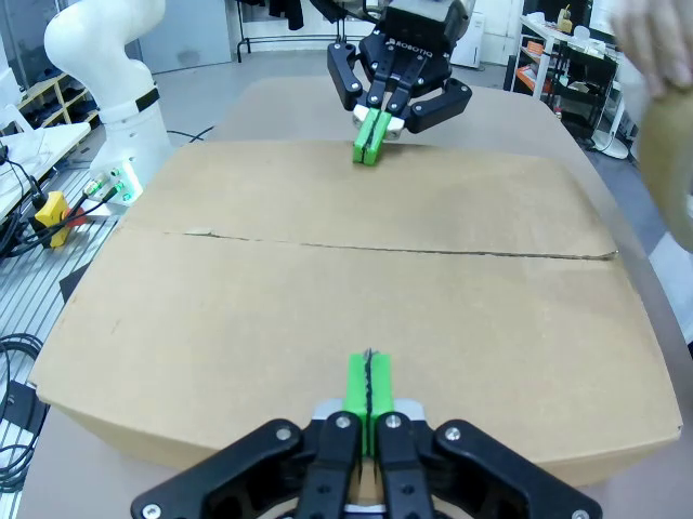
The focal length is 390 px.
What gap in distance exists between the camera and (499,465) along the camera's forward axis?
0.08 metres

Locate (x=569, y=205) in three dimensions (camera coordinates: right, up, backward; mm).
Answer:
(167, 47, -257)

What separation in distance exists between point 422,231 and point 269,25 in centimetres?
402.9

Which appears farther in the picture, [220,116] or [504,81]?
[504,81]

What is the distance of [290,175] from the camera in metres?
0.28

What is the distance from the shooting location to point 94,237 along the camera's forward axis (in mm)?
605

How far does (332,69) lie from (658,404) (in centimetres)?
32.4

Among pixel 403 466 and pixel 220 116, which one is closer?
pixel 403 466

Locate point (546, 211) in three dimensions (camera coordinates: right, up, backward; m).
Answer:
(0.143, 0.041, -0.251)

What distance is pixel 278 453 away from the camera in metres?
0.09

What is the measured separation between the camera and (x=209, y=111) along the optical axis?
8.337 feet

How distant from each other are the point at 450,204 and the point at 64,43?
543 millimetres

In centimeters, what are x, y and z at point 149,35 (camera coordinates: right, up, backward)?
(-202.6, 239.7, -308.8)

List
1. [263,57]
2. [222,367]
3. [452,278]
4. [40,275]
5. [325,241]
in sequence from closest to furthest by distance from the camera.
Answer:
[222,367] → [452,278] → [325,241] → [40,275] → [263,57]

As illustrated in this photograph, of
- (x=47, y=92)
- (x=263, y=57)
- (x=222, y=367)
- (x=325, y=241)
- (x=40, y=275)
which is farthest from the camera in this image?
(x=263, y=57)

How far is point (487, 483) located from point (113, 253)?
24.0 centimetres

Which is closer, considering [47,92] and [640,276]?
[640,276]

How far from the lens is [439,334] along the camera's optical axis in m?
0.18

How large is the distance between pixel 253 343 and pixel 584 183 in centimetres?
49.9

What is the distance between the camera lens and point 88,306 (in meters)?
0.19

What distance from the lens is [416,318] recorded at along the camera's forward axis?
18.9 centimetres

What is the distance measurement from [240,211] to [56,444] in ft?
0.80

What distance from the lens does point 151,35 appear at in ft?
10.13
